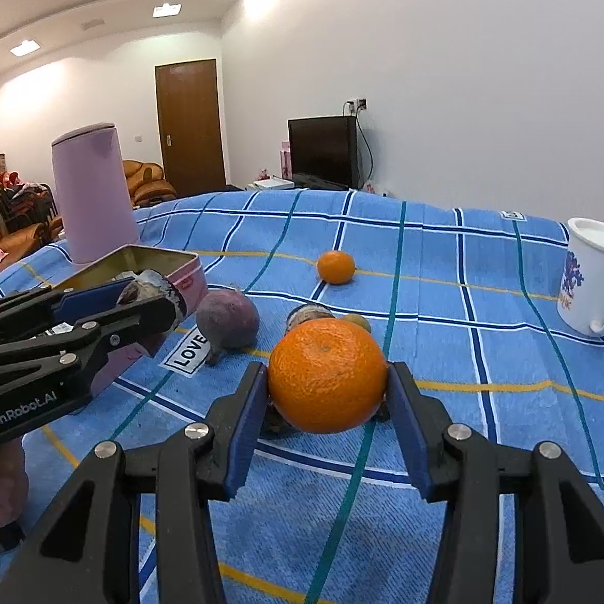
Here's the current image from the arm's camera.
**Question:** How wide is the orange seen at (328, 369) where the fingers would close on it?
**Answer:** Best guess: 1.7 inches.

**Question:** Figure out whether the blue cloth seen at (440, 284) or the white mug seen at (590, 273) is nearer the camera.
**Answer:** Pretty sure it's the white mug.

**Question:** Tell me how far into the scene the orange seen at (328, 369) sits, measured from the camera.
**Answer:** I'd say 4.1 inches.

